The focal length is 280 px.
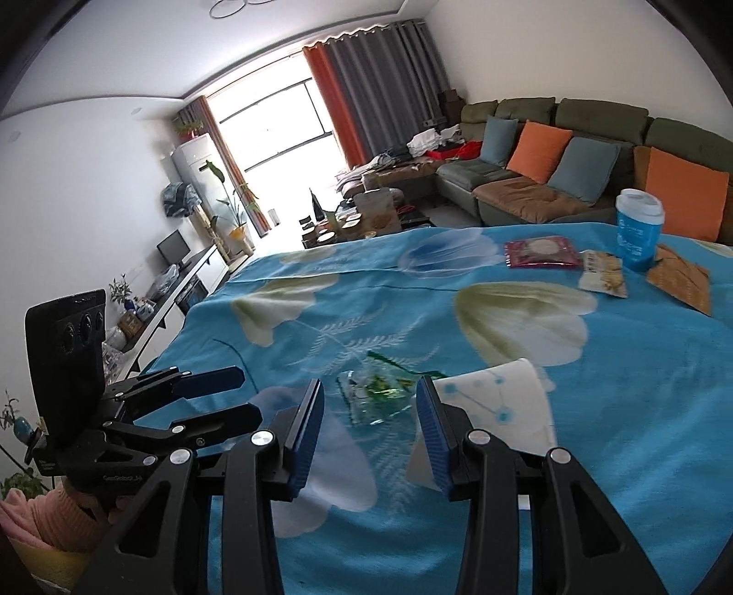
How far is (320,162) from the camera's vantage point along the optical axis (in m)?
3.12

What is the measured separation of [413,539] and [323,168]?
369.7 centimetres

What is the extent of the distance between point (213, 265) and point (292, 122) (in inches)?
77.36

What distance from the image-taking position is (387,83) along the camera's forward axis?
2104 millimetres

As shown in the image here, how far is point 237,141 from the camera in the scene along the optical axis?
264.7 centimetres

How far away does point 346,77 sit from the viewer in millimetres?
2042

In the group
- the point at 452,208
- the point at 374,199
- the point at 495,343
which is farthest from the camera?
the point at 452,208

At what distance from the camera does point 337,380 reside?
0.605 feet

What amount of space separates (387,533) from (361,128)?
10.038 ft

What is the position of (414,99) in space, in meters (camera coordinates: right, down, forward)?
(0.456, -2.206, 2.205)

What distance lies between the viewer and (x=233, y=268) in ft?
8.00

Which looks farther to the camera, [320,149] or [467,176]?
[320,149]

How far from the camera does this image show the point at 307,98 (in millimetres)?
2475

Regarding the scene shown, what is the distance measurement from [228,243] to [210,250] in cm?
38.9

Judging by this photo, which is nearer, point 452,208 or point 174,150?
point 452,208

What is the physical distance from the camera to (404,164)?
77.32 inches

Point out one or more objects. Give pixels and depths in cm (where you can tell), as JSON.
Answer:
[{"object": "orange packet", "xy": [683, 279]}, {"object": "pale snack packet", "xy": [603, 274], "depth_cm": 16.0}, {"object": "blue lidded cup", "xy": [638, 229]}, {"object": "red packet", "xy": [541, 251], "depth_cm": 21.1}]

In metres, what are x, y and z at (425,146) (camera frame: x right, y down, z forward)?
(0.464, -1.407, 1.998)
